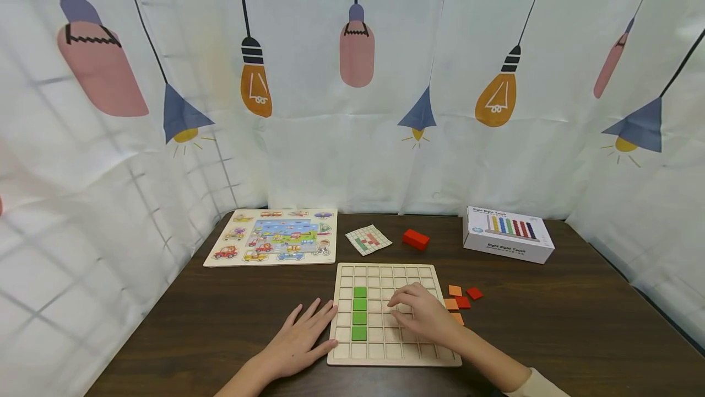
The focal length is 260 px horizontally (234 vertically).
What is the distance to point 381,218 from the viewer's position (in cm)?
75.7

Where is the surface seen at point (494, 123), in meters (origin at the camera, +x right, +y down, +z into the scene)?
(0.302, -0.191, 0.584)

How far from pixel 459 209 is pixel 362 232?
31.6 centimetres

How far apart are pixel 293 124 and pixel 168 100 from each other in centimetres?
24.5

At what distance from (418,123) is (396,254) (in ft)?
1.16

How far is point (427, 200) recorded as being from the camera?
30.19 inches

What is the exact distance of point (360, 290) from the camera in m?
0.54

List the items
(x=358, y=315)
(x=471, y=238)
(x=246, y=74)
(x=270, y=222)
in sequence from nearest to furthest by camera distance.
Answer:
(x=358, y=315) → (x=246, y=74) → (x=471, y=238) → (x=270, y=222)

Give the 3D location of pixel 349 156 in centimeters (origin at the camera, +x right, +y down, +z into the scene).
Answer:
(-3.6, -12.5, 68.4)

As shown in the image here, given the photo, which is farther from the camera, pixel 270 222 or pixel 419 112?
pixel 270 222

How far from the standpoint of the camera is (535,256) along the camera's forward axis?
60.9 centimetres

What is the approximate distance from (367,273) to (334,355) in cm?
18.9

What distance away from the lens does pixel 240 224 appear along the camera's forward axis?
699 millimetres

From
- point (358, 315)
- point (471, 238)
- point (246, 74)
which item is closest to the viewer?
point (358, 315)

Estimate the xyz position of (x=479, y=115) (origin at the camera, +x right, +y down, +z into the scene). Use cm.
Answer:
(26.2, -20.9, 57.4)

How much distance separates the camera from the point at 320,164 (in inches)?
27.29

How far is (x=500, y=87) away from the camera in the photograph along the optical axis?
0.54m

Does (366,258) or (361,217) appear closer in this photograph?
(366,258)

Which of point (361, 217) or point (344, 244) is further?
point (361, 217)

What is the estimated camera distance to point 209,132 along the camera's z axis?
61.1 centimetres

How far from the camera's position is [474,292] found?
540 mm

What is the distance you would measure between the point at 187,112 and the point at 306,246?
42.7cm

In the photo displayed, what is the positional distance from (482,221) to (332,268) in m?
0.40
